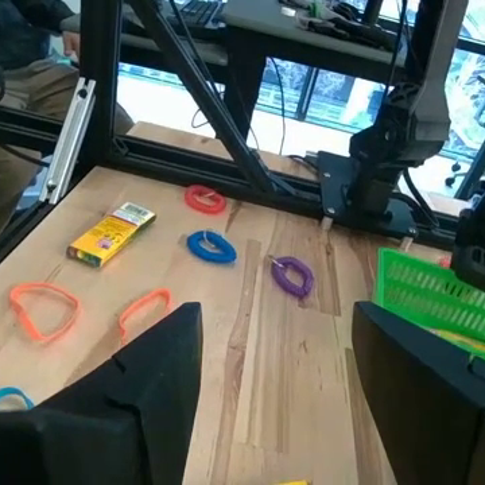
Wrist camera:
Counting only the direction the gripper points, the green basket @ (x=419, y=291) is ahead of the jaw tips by 0.302 metres.
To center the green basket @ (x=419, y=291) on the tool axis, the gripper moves 0.168 metres to the right and 0.148 metres down.
